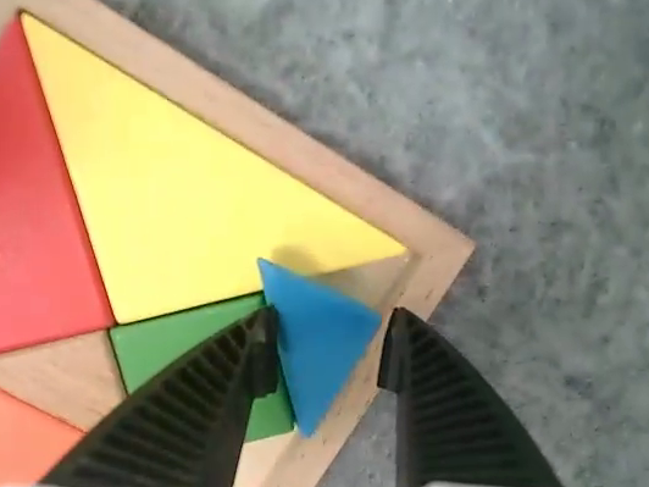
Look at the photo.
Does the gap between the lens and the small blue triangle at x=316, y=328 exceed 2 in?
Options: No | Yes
Yes
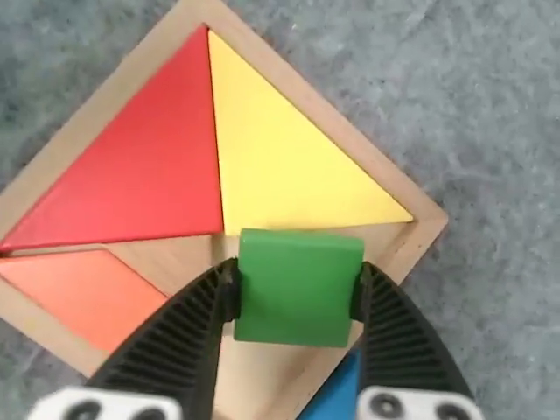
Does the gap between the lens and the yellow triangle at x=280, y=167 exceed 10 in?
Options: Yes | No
No
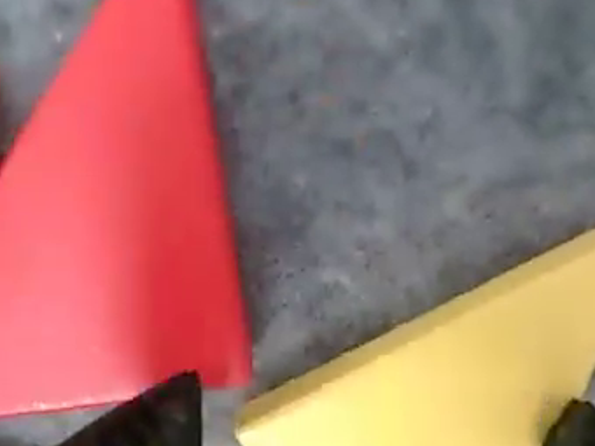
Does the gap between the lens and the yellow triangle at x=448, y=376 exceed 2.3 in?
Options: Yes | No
Yes
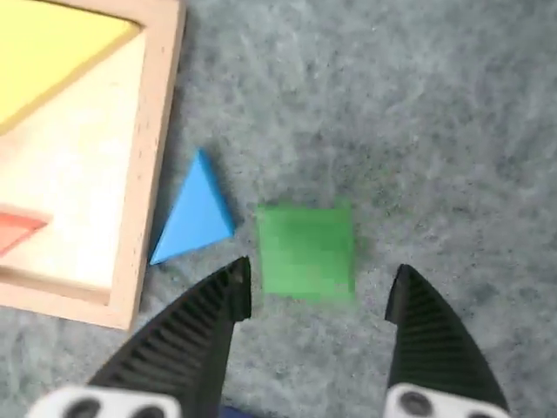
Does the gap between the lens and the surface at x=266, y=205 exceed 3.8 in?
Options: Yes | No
Yes
